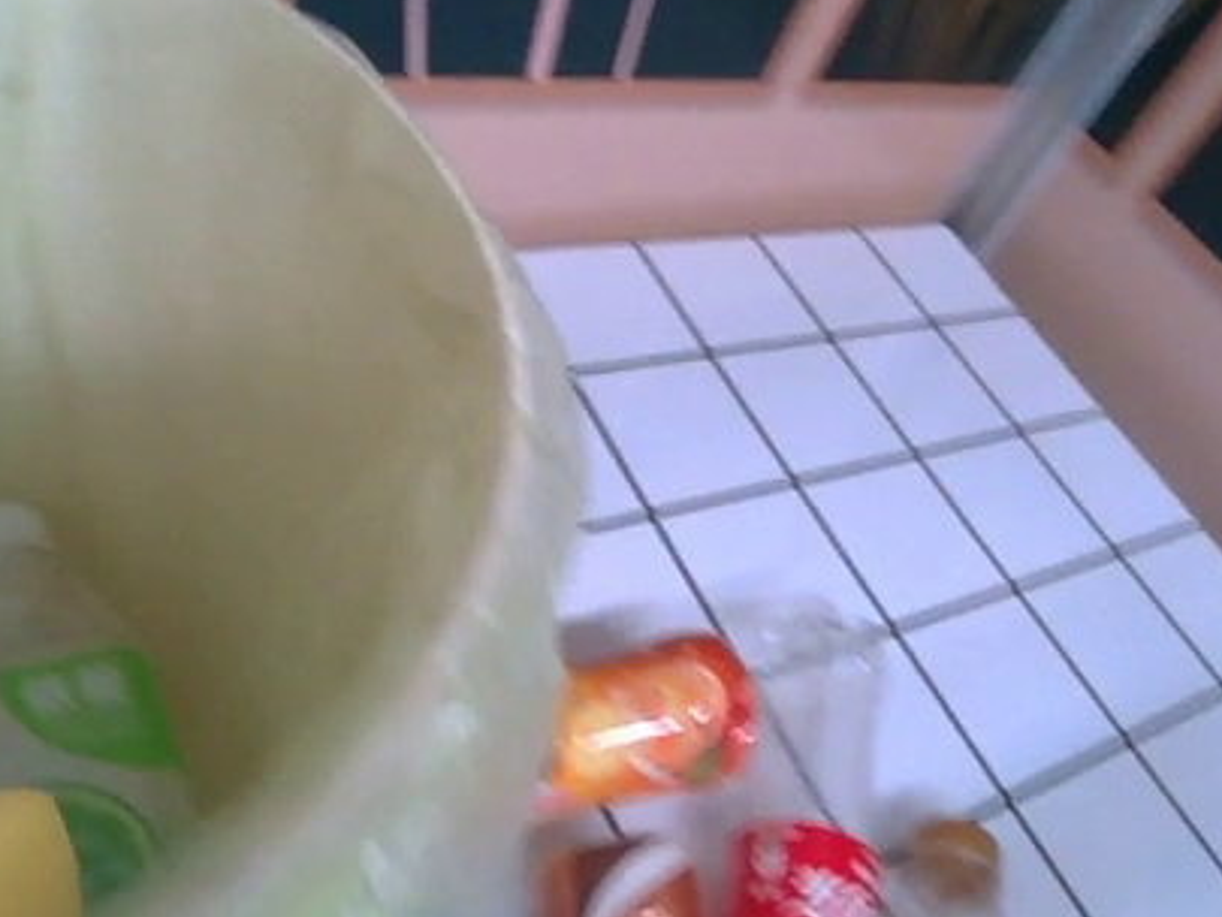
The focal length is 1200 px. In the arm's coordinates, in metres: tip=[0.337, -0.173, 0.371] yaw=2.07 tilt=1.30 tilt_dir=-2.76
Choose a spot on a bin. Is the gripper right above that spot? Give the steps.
Bin: pixel (55, 227)
Spot straight below the gripper: below the image
Error right in the image ≈ -0.114 m
Error up in the image ≈ 0.218 m
Image right, in the arm's axes = (cos(yaw), sin(yaw)) = (cos(2.07), sin(2.07)) = (-0.479, 0.878)
Image up, in the arm's axes = (-sin(yaw), cos(yaw)) = (-0.878, -0.479)
Move = error right * image right + error up * image up = -0.114 * (-0.479, 0.878) + 0.218 * (-0.878, -0.479) = (-0.137, -0.205) m
New position = tip + move = (0.337, -0.173) + (-0.137, -0.205) = (0.200, -0.378) m
Distance to move = sqrt((-0.137)^2 + (-0.205)^2) = 0.247 m
Lined up (within 0.02 m)? 0.247 >= 0.02, so no
